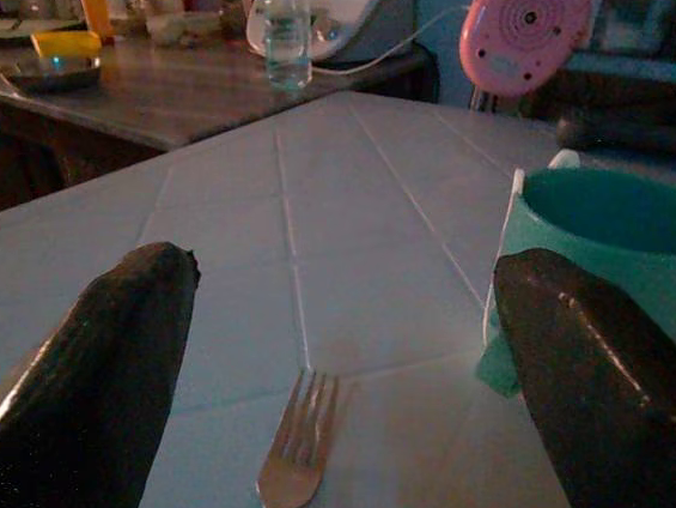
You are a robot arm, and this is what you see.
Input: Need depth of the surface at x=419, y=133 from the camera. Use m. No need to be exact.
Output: 0.55 m
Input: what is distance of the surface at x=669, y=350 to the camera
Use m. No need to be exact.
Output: 0.06 m
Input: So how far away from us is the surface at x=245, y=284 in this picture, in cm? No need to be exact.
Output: 29 cm
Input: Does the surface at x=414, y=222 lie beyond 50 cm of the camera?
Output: no
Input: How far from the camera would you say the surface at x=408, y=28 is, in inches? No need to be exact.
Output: 35 in
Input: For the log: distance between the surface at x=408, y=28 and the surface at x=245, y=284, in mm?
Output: 751 mm
